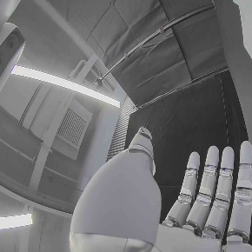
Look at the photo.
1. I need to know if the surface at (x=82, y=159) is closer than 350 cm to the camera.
yes
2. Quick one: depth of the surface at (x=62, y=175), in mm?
Roughly 1690 mm.
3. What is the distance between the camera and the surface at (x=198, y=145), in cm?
It's about 66.2 cm away.
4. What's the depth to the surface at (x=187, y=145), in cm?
Depth: 72.3 cm.
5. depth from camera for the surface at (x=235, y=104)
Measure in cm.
56.6 cm or so.
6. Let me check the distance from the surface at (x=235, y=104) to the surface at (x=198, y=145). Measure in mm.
I'd say 349 mm.
